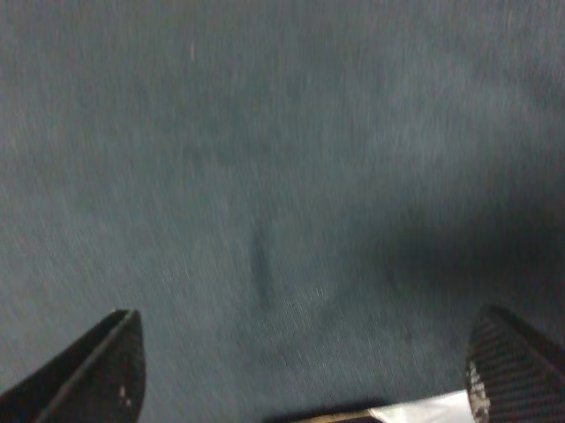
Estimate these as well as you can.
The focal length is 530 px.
How far does the spot at pixel (161, 352) lie from the point of view of this shot?

Around 354 mm.

Between the spot at pixel (161, 111) and the spot at pixel (325, 28), how far is it?

It comes to 108 mm.

what depth is the spot at pixel (161, 111) at

Around 322 mm.

Is it the spot at pixel (326, 404) or the spot at pixel (325, 28) that's closer to the camera?

The spot at pixel (325, 28) sits closer.

The spot at pixel (526, 129) from the spot at pixel (157, 167), distance?

224 mm

What's the camera depth reading for the spot at pixel (157, 167)?

It's roughly 329 mm from the lens.

